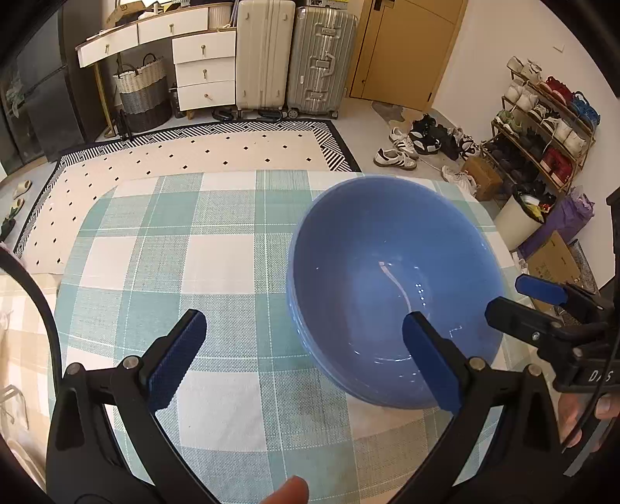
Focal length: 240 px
camera-to-point at (161, 123) distance: 1078 millimeters
the point at (256, 141) depth value: 1015 millimeters
closer one (the point at (433, 75), the point at (331, 418)): the point at (331, 418)
the point at (192, 422) depth from viewpoint: 147 millimeters
the point at (161, 123) to the point at (331, 418) straight line: 1515 millimeters
